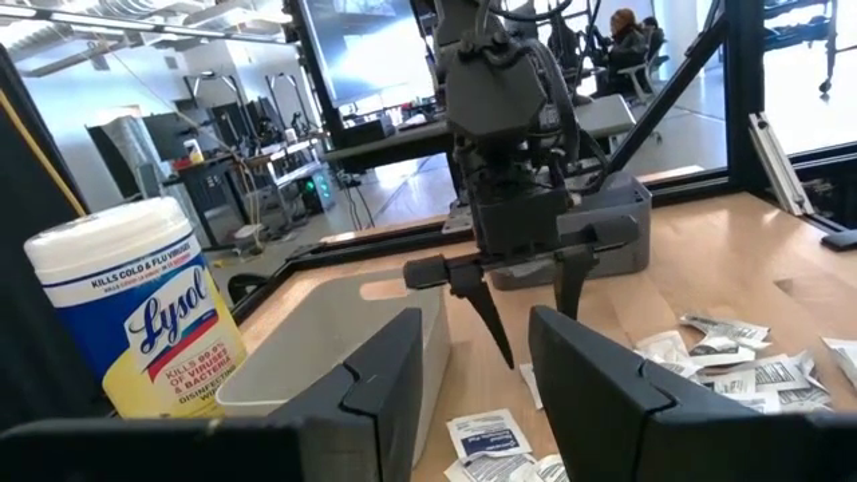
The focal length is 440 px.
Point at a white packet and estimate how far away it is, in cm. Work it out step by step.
Position in the image: (484, 433)
Endpoints: (453, 440), (520, 430)
Apparent size = √((520 − 453)² + (440 − 430)²) = 68 px
Physical size ≈ 4.7 cm
Distance from the camera = focal length × physical size ÷ apparent size = 440 × 4.7 ÷ 68 = 30.4 cm
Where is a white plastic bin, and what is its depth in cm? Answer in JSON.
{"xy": [335, 320], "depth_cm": 46.6}
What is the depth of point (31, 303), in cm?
168.3
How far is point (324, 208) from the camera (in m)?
4.748
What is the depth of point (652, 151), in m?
3.432
